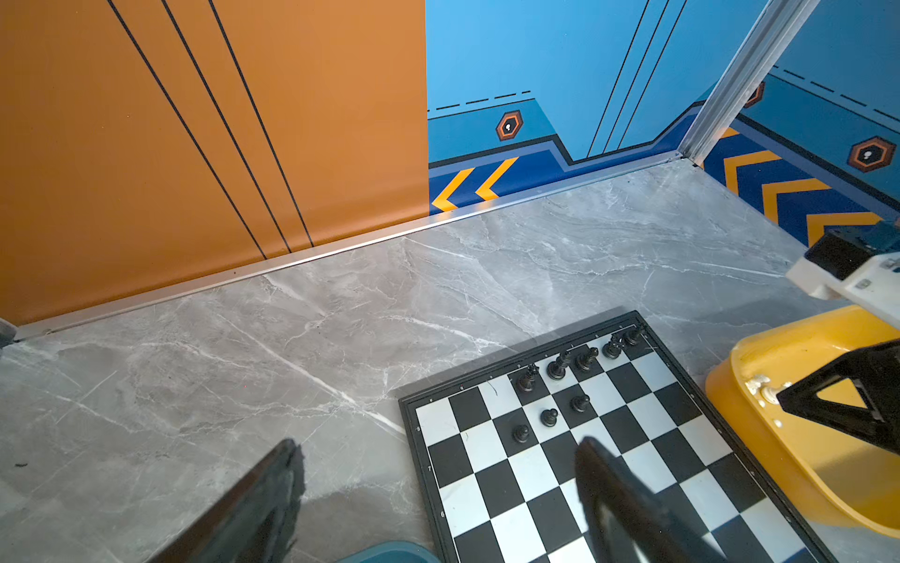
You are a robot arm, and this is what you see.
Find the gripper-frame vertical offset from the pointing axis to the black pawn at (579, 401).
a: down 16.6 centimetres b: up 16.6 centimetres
a
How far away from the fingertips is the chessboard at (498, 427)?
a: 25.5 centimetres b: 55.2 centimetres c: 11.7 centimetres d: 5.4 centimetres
a
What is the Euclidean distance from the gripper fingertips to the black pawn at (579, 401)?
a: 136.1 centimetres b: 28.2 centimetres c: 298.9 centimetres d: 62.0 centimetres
b
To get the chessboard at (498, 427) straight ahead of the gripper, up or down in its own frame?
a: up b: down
b
